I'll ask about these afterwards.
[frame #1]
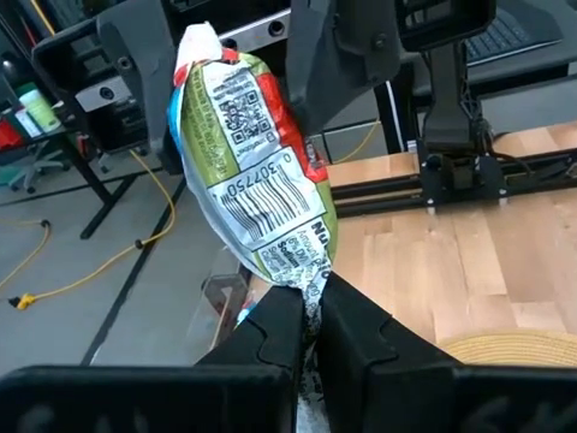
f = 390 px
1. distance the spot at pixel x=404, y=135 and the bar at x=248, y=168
0.86 metres
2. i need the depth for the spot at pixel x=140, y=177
3.49 metres
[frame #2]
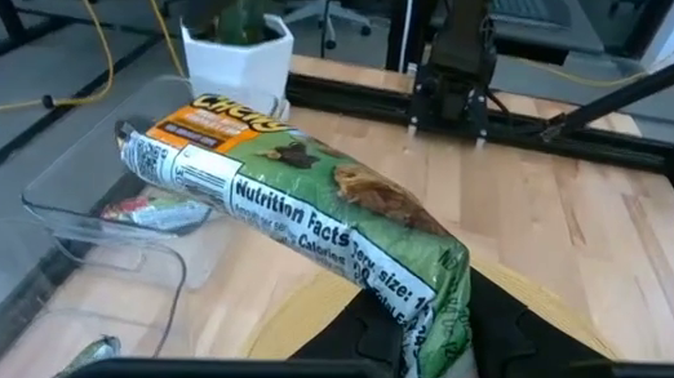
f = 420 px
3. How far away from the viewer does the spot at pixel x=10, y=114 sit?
2.22 metres
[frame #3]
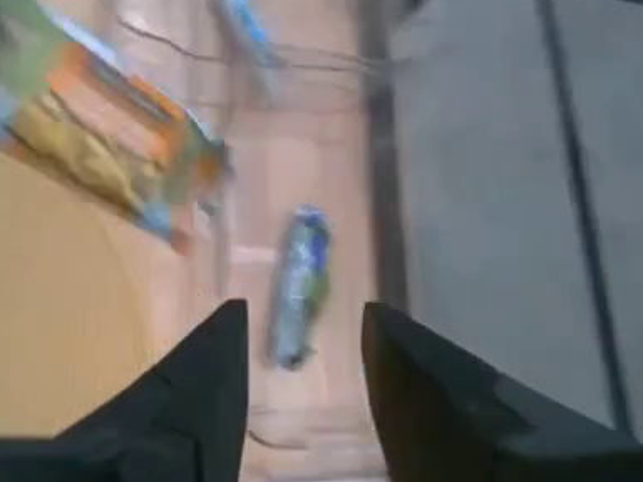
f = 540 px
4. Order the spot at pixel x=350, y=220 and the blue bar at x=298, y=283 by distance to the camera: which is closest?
The blue bar at x=298, y=283
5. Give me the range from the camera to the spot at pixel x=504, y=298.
1.64 metres
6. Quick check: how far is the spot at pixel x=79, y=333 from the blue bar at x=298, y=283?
0.16 metres
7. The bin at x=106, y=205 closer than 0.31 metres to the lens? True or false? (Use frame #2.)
False
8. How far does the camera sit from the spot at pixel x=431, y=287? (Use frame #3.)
0.46 metres
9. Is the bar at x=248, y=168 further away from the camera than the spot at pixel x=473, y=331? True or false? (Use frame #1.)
False
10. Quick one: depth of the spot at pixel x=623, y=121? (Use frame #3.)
2.00 metres
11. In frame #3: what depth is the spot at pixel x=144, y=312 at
0.38 metres
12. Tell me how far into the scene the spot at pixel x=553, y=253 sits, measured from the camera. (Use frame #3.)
1.74 metres
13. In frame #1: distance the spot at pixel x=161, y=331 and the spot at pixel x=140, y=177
1.94 metres
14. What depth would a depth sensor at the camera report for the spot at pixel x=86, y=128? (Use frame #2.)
2.18 metres
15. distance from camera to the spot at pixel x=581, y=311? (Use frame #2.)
0.43 metres
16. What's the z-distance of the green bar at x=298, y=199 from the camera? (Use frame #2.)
0.09 metres
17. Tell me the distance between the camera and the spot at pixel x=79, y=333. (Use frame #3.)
0.35 metres
